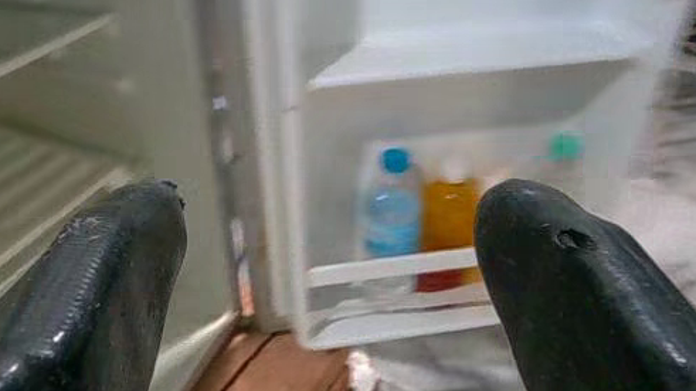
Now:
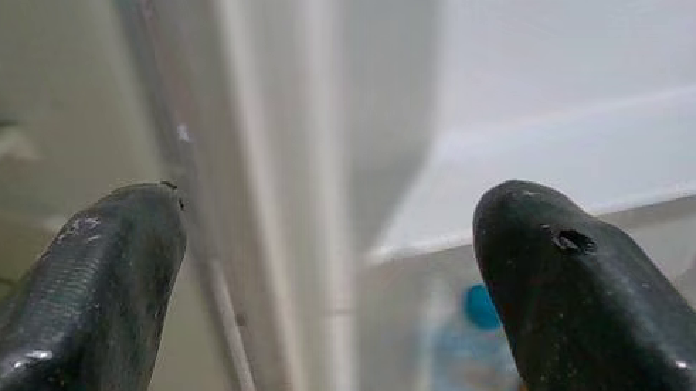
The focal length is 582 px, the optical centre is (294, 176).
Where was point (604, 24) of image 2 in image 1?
out of view
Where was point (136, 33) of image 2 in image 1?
out of view
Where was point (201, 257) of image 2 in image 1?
[215, 103]
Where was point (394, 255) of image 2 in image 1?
[329, 83]
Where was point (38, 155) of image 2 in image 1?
[122, 32]
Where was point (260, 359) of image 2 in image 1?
[247, 187]
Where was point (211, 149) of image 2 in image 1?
[227, 21]
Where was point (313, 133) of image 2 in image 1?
out of view
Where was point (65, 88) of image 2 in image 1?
out of view
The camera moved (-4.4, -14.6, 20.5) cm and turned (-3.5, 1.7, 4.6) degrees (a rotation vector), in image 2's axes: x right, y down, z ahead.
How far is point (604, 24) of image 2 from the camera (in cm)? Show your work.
Match in image 1: out of view, so can't triangulate
Depth by eye ≈ 30.2 cm
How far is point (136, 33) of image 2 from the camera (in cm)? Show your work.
Match in image 1: out of view, so can't triangulate
Depth by eye ≈ 26.2 cm
